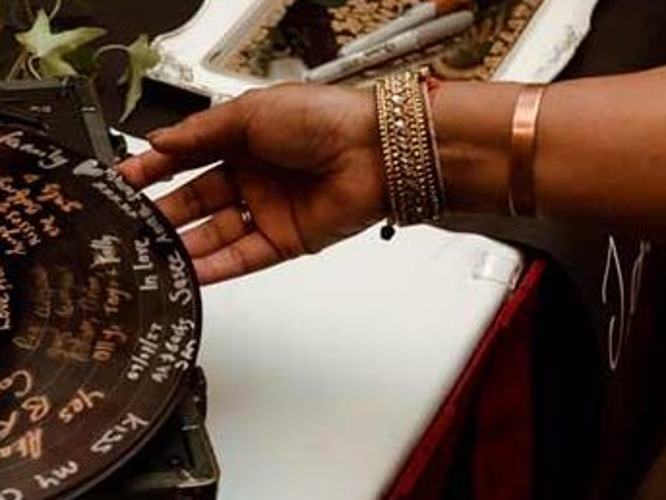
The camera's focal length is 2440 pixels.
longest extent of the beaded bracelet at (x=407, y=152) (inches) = 3.0
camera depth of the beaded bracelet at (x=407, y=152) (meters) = 1.249
